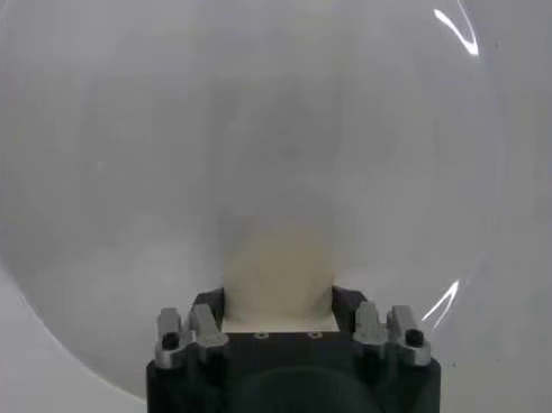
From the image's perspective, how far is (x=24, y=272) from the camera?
7.38 inches

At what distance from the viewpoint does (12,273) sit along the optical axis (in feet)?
0.608

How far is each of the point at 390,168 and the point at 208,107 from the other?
0.128 meters

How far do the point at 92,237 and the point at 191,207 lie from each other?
5.7 cm

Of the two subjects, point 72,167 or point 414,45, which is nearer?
point 72,167

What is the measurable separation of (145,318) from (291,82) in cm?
16.7

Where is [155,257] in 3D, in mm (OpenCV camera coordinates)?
(-71, 30, 214)

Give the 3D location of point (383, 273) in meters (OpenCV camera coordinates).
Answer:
(0.075, 0.046, 0.259)

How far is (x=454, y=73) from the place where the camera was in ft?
0.817

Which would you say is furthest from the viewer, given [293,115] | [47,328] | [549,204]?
[549,204]

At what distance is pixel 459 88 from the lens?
25.2cm

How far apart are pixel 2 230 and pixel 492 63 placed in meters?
0.336

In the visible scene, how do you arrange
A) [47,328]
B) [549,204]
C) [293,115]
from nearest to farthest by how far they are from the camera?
[47,328], [293,115], [549,204]

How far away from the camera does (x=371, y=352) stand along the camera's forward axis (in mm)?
152

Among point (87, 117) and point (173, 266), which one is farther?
point (173, 266)

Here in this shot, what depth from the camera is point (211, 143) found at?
22.0cm

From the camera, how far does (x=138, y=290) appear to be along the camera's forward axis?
0.212 meters

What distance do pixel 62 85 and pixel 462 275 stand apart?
0.936 ft

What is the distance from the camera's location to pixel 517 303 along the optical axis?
0.989 feet

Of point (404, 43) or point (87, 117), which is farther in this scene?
point (404, 43)

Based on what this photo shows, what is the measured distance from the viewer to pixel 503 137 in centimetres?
28.7

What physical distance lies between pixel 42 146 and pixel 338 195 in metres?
0.176

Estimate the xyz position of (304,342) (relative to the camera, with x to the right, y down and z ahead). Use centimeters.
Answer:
(1.2, 5.8, 15.7)
